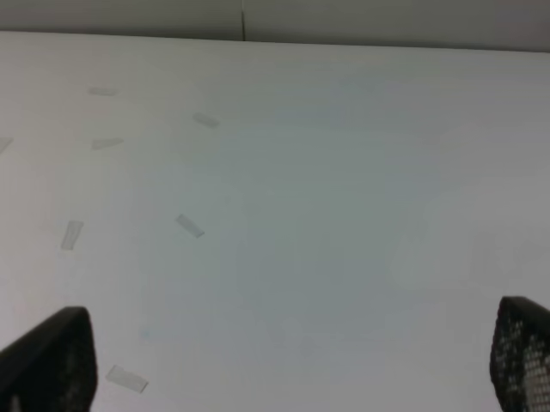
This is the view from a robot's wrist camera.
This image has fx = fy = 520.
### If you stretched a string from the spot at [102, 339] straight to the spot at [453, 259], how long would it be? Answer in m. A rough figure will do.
0.29

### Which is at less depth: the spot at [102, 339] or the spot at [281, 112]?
spot at [102, 339]

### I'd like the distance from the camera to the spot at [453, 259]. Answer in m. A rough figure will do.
0.44

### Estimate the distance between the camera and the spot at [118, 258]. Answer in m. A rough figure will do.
0.44

